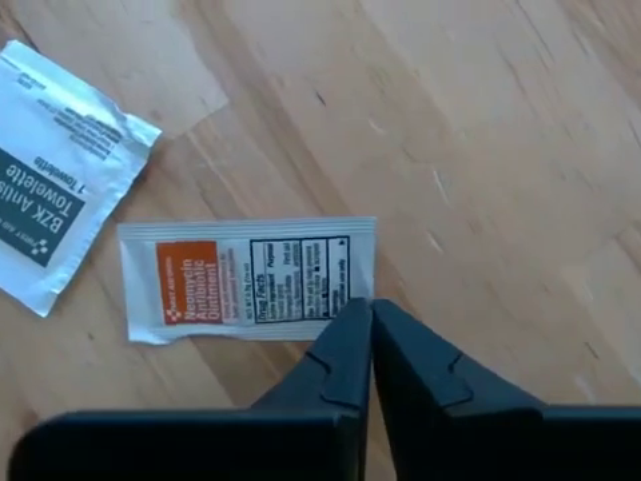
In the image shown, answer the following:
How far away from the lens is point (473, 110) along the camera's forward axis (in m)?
0.108

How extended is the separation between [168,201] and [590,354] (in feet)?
0.367

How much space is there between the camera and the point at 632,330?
103 millimetres

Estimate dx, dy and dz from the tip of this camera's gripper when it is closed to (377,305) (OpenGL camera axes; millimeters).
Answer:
(-1, 4, 9)

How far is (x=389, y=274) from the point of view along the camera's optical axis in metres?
0.107

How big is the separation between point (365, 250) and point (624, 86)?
7.8 cm

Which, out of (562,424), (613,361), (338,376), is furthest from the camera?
(613,361)

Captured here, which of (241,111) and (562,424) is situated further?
(241,111)

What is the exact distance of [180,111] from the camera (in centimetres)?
11.2

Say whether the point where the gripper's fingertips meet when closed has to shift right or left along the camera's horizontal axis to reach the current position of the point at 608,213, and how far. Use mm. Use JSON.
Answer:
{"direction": "right", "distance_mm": 58}

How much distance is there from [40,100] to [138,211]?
0.039 metres

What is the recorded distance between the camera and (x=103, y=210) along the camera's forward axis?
11.1 centimetres

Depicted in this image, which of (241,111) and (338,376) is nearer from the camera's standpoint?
(338,376)

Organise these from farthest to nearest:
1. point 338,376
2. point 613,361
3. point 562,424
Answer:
point 613,361 → point 338,376 → point 562,424

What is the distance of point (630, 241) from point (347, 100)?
0.079m

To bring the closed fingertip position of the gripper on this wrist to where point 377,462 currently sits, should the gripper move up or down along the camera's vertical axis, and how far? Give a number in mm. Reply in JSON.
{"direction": "down", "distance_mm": 35}

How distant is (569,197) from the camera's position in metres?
0.106

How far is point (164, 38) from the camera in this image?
11.4 centimetres

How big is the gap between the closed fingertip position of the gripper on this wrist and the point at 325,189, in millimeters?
34

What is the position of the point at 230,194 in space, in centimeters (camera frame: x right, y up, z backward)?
(-2.3, 1.2, -11.0)

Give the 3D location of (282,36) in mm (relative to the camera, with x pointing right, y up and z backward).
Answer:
(-10, 53, -112)

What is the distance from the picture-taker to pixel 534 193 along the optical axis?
0.348 ft

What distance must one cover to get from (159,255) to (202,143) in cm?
3.1

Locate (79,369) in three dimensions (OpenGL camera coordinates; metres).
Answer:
(-0.060, -0.032, -0.109)

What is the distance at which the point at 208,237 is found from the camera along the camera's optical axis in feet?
0.359

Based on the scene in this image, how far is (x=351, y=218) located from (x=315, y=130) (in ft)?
0.080

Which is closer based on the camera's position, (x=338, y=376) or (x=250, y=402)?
(x=338, y=376)
